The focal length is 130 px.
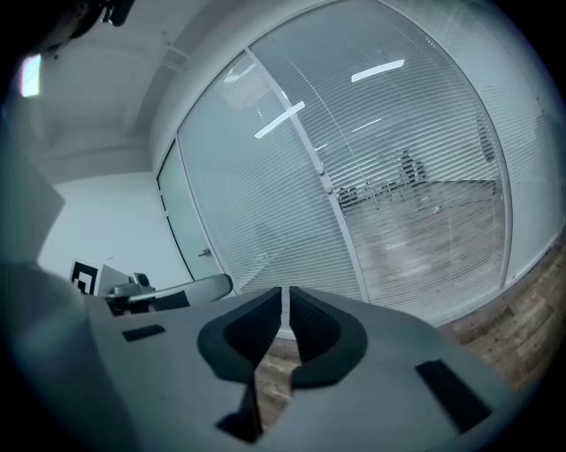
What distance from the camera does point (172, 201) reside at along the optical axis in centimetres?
163.3

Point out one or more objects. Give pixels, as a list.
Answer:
- blinds [416,176]

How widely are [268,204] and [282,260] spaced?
0.41 m

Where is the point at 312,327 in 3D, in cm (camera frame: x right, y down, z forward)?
(1.8, 6.5, 7.1)

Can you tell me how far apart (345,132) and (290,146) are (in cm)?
31.1

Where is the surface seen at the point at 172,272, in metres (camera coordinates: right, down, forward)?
(-1.820, 0.789, 1.734)

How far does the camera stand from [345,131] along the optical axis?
56.4cm

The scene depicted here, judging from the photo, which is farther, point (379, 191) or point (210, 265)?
point (210, 265)

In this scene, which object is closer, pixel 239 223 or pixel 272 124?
pixel 272 124

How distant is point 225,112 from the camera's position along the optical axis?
0.85m

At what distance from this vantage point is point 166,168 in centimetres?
154.1

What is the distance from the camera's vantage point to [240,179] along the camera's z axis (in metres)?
0.93

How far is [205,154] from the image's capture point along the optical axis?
3.435ft

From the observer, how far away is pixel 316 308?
0.07m

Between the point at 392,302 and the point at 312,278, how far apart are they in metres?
0.54

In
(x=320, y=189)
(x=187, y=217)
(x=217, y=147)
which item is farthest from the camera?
(x=187, y=217)

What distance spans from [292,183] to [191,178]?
1161 mm

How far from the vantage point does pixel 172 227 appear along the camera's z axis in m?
1.82
